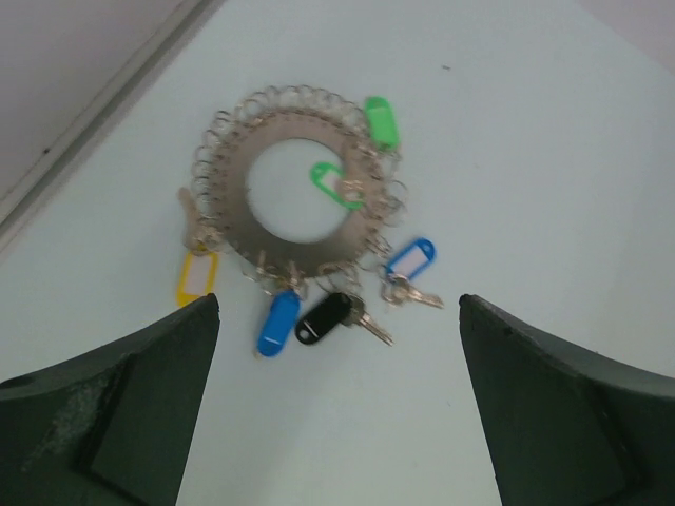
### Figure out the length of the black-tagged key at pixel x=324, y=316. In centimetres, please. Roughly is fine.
5 cm

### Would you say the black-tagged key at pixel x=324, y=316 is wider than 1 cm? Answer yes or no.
yes

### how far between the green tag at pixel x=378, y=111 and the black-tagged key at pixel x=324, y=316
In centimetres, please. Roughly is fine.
18 cm

